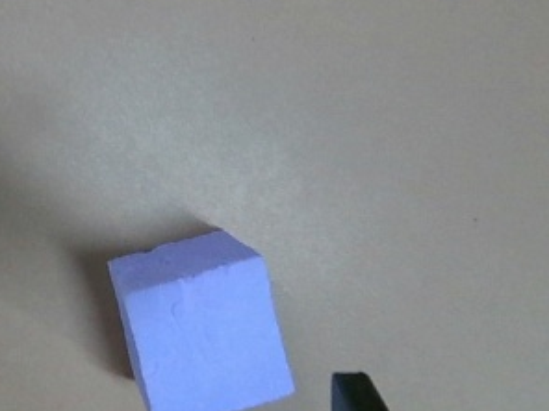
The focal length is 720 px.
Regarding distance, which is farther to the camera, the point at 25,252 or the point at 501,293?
the point at 501,293

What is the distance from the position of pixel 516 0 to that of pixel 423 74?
6.5cm

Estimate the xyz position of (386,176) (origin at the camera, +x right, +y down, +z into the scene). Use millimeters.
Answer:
(54, -15, 369)

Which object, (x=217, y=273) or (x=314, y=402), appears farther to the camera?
(x=314, y=402)

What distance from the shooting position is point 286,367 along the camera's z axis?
30.3cm

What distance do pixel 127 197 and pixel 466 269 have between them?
0.180 metres

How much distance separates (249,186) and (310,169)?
3.2cm

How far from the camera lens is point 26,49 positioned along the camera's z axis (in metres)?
0.303

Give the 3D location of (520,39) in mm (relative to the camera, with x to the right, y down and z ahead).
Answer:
(126, -87, 384)

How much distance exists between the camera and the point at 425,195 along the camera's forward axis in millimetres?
378

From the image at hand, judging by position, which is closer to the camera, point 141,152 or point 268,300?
point 268,300

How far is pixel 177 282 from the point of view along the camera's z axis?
11.24 inches

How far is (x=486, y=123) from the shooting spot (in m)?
0.384

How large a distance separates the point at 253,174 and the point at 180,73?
60 millimetres

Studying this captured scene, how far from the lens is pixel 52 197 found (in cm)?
31.7

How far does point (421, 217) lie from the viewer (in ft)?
1.242

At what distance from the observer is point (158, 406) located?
0.943 ft

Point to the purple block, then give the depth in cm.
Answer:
(203,330), 29.1 cm
